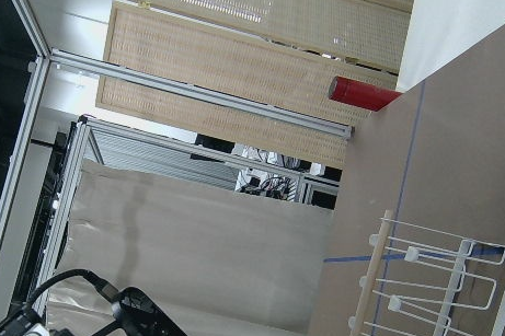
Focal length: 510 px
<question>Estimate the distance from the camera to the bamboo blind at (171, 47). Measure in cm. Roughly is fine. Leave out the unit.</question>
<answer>186</answer>
